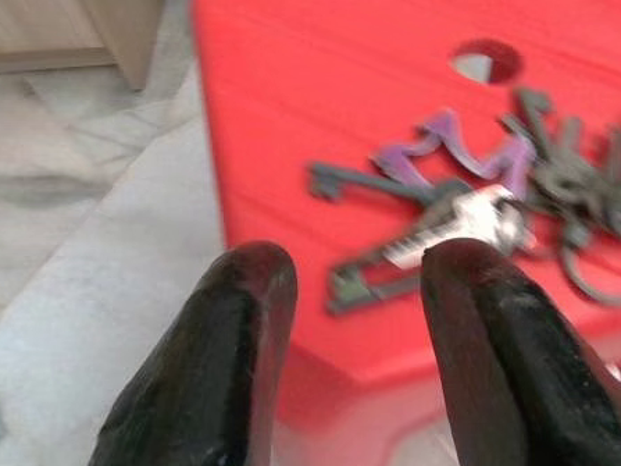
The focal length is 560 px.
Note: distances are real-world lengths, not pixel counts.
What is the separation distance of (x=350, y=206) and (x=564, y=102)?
0.355ft

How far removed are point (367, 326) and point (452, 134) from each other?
0.09 meters

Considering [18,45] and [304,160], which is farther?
[18,45]

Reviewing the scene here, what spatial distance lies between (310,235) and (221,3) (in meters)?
0.15

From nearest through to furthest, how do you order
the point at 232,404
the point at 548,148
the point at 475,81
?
1. the point at 232,404
2. the point at 548,148
3. the point at 475,81

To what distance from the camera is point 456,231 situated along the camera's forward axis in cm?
20.2

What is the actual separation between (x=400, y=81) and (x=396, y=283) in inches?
4.14

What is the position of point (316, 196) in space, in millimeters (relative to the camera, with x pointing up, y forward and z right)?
(15, 229, 2)

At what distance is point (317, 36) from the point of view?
0.919ft

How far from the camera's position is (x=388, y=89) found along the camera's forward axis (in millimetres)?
256

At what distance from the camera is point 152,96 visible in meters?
0.90

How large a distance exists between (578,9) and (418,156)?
123 mm

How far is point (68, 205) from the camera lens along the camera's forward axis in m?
0.81

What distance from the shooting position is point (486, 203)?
207 mm

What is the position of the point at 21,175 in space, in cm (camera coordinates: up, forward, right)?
(8.5, 85.0, -43.3)

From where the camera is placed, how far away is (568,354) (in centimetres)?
6.1

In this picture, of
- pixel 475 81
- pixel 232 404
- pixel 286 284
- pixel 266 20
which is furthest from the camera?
pixel 266 20

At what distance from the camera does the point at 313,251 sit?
21.7 cm

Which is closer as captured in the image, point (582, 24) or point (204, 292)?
point (204, 292)

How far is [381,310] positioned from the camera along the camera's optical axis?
20.0cm

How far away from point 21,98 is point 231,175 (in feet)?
2.74

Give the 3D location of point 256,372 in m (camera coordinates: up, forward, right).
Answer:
(-0.016, 0.065, -0.006)

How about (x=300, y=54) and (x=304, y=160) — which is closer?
(x=304, y=160)
